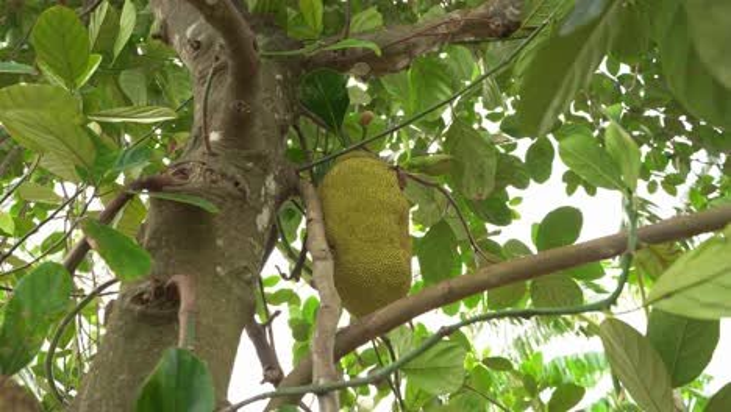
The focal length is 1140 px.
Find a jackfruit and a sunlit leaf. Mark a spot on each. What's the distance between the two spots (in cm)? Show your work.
Jackfruit: pixel (367, 231), depth ≈ 264.4 cm
Sunlit leaf: pixel (683, 344), depth ≈ 167.2 cm
Offset across the image ≈ 48.3 cm
Depth offset = 264.4 − 167.2 = 97.2 cm
Total distance = √(offset across the image² + depth offset²) = √(48.3² + 97.2²) = 108.5 cm
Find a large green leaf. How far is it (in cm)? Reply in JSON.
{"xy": [135, 114], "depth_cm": 221.1}
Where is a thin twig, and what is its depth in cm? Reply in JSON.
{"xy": [435, 106], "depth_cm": 223.2}
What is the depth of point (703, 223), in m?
1.87
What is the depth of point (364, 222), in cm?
264.6
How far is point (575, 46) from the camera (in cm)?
149.0
